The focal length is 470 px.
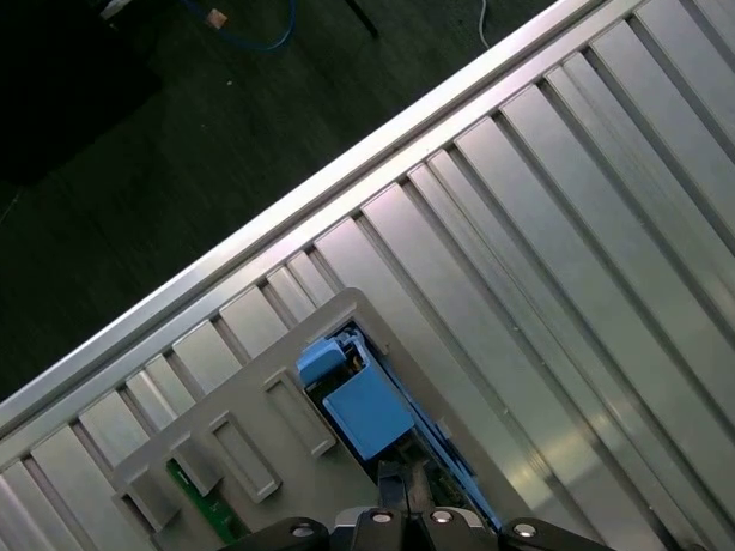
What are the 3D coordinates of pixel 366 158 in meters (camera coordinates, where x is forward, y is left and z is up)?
(0.325, 0.000, 0.080)

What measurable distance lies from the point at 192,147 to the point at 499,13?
83.2cm

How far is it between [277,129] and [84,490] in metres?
0.980

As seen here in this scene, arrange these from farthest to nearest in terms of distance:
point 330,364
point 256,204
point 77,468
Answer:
point 256,204 > point 77,468 > point 330,364

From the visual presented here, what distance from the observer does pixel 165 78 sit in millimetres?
1163

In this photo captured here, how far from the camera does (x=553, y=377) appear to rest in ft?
1.051

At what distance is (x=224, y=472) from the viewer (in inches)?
12.10

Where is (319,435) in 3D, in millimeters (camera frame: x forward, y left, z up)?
(302, 31, -103)

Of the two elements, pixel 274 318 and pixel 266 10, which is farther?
pixel 266 10

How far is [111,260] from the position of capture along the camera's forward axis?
113.8cm

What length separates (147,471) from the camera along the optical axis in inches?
12.13

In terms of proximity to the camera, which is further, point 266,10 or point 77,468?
point 266,10

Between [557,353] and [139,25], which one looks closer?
[557,353]

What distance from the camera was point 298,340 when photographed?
31.4 centimetres

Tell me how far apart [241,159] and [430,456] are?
1.094m

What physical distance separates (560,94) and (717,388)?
231mm

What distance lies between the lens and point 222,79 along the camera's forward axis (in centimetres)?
116.6

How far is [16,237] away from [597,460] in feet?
4.311

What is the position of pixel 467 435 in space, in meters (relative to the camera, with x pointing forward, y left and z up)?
(0.313, -0.067, -0.107)

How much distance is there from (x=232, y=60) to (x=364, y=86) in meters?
0.331

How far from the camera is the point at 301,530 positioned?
10.4 cm

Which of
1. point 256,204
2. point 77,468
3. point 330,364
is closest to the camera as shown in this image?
point 330,364

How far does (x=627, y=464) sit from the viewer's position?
1.039 ft
